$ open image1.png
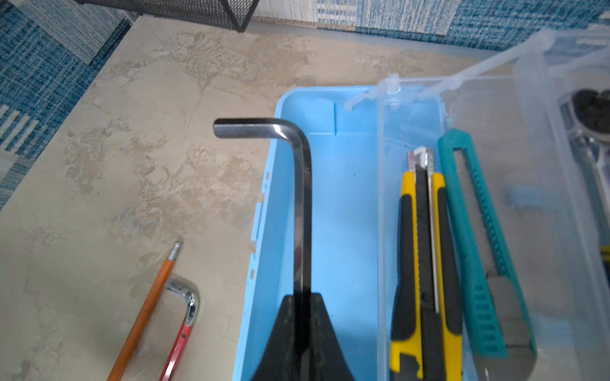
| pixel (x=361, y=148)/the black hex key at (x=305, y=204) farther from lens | pixel (x=361, y=148) |
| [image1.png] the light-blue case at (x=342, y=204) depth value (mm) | 250 |
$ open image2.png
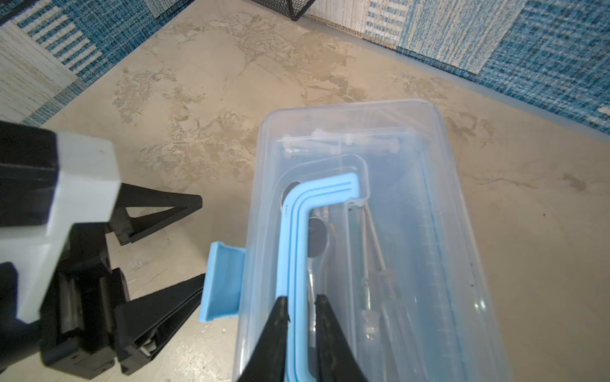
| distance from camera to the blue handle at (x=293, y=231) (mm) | 138 |
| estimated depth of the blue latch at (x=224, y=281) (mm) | 160 |
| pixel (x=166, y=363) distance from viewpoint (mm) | 230 |
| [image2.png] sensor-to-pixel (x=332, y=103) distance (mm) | 332 |
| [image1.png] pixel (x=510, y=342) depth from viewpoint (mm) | 122 |
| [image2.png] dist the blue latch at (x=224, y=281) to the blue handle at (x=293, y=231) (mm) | 69 |
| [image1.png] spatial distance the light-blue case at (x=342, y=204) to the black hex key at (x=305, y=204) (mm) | 163 |
